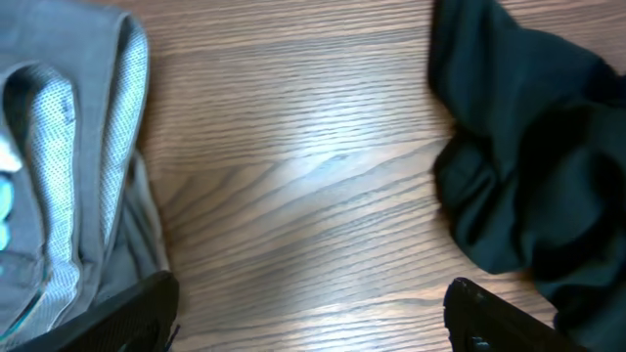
- How far must I push the gripper forward so the fingertips line up with the grey fabric at (67, 147)? (in centimeters) Roughly is fine.
- 7 centimeters.
- what correction lines the end effector up with the grey fabric at (67, 147)? horizontal and vertical
(in centimeters) Roughly is fine.
- 12 centimeters to the left, 2 centimeters up.
- Check whether the black garment at (529, 147) sits less than 30 centimeters away from the jaw tips.
- Yes.
